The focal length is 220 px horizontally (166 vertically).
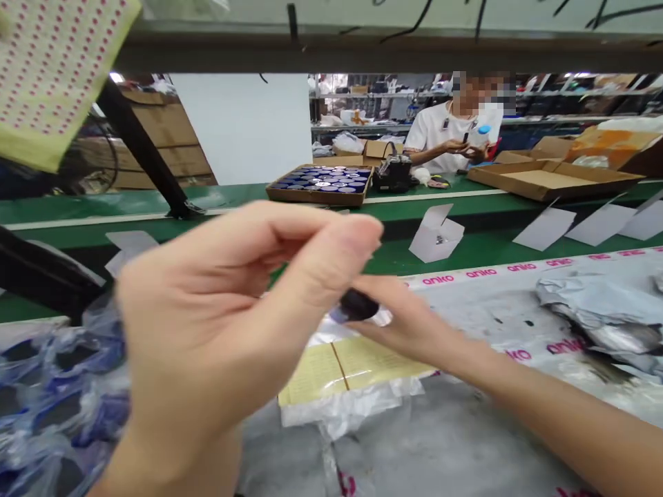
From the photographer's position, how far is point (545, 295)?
0.372m

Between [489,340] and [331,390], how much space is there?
0.817 ft

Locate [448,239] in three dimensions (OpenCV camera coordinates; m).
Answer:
(0.248, -0.025, 0.472)

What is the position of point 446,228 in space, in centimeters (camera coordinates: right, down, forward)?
(24.4, -5.8, 47.1)

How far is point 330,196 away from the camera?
669mm

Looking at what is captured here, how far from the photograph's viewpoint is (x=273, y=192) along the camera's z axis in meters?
0.702

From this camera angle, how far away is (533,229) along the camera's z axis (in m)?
0.521

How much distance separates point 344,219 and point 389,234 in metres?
0.779

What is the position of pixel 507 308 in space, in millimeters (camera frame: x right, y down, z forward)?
(296, 134, 379)

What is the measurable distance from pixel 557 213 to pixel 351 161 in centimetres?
161.7

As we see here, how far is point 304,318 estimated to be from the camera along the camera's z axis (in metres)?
0.062

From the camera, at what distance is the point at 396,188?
2.630ft

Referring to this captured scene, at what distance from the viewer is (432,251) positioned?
46.1 cm

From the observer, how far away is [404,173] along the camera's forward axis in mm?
768

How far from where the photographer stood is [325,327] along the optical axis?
0.334 m
